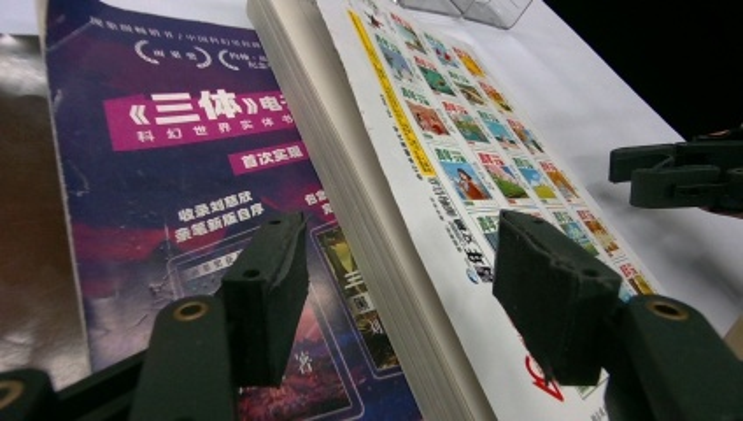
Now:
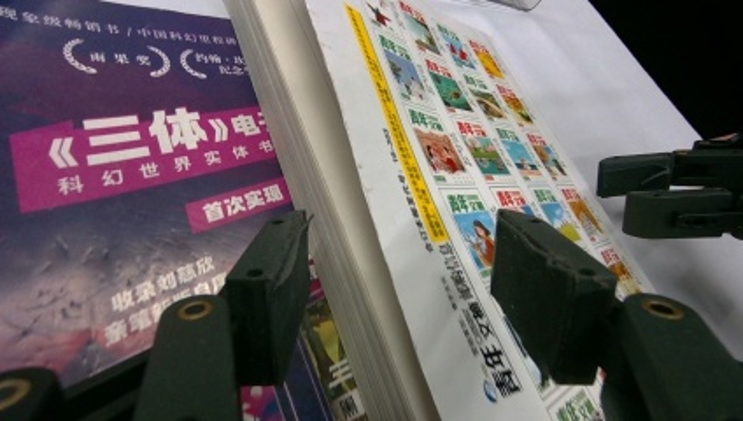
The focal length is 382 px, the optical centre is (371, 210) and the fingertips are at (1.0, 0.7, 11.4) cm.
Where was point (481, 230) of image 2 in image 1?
[464, 175]
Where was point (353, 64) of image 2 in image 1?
[354, 48]
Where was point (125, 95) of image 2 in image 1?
[180, 79]
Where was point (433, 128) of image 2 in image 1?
[422, 103]
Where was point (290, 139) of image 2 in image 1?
[306, 107]
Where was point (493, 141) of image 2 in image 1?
[474, 119]
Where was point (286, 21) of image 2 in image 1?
[300, 25]
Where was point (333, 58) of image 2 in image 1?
[339, 41]
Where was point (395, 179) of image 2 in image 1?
[390, 128]
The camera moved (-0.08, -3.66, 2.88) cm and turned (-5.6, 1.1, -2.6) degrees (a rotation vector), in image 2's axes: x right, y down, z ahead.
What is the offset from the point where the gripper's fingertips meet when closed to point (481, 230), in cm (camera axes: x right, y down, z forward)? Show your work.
In image 1: (464, 175)
Lens distortion: small
With the camera's turn undone = (464, 175) rotated by (5.6, -1.1, 2.6) degrees = (460, 141)
Parallax in y = 141 - 230 = -89 px
Pixels from centre = 141 - 210 = -69 px
Depth = (focal length × move down - pixels from centre × move ahead) / parallax = (382 × (-3.66) - (-69) × 2.88) / (-89) = (-1398.12 - (-198.72)) / (-89) = -1199.4 / (-89) = 13.5 cm
Right of the camera = (x - centre x) × depth / focal length = (481 - 371) × 13.5 / 382 = 3.9 cm
Down from the camera = (y - centre y) × depth / focal length = (230 - 210) × 13.5 / 382 = 0.7 cm
Offset = (right, down, depth) - fingertips = (3.9, 0.7, 13.5) - (1.0, 0.7, 11.4) = (2.9, 0.0, 2.1) cm
Would the fingertips close on that exact spot? no
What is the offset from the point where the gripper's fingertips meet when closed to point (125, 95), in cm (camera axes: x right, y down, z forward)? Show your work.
In image 1: (180, 79)
Lens distortion: small
With the camera's turn undone = (180, 79) rotated by (5.6, -1.1, 2.6) degrees = (170, 25)
Parallax in y = 25 - 95 = -70 px
Pixels from centre = 25 - 210 = -185 px
Depth = (focal length × move down - pixels from centre × move ahead) / parallax = (382 × (-3.66) - (-185) × 2.88) / (-70) = (-1398.12 - (-532.8)) / (-70) = -865.32 / (-70) = 12.4 cm
Right of the camera = (x - centre x) × depth / focal length = (125 - 371) × 12.4 / 382 = -8.0 cm
Down from the camera = (y - centre y) × depth / focal length = (95 - 210) × 12.4 / 382 = -3.7 cm
Offset = (right, down, depth) - fingertips = (-8.0, -3.7, 12.4) - (1.0, 0.7, 11.4) = (-9.0, -4.4, 1.0) cm
Would the fingertips close on that exact spot? no
